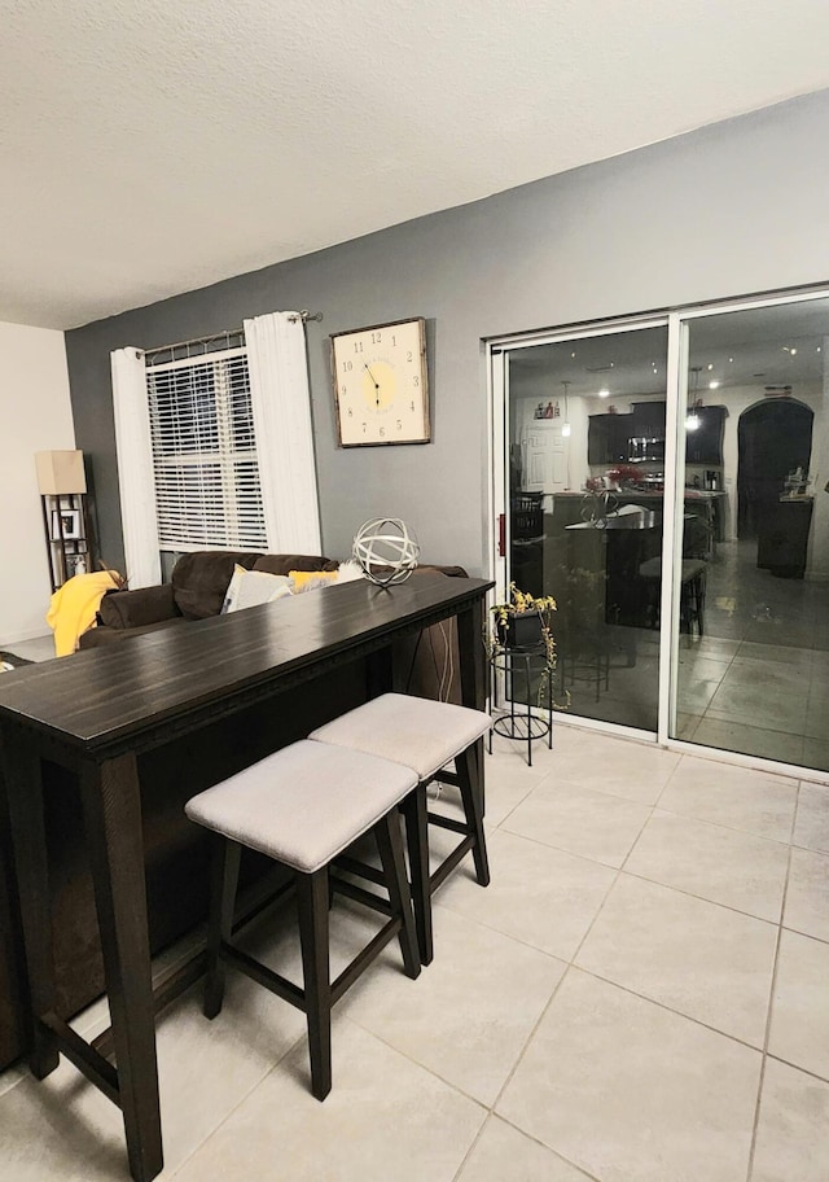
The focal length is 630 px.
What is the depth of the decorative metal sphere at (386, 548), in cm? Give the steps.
Endpoints: (385, 517), (385, 588)
True span ≈ 26.7 cm
Span in the image = 588 − 517 = 71 px
Distance = focal length × true span / span in the image = 630 × 26.7 / 71 = 236.9 cm
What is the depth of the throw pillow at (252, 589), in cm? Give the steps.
Endpoints: (226, 590), (292, 590)
True span ≈ 37.0 cm
Span in the image = 292 − 226 = 66 px
Distance = focal length × true span / span in the image = 630 × 37.0 / 66 = 353.2 cm
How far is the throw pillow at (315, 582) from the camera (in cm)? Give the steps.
Endpoints: (288, 579), (337, 578)
True span ≈ 26.5 cm
Span in the image = √((337 − 288)² + (579 − 578)²) = 49 px
Distance = focal length × true span / span in the image = 630 × 26.5 / 49 = 340.7 cm
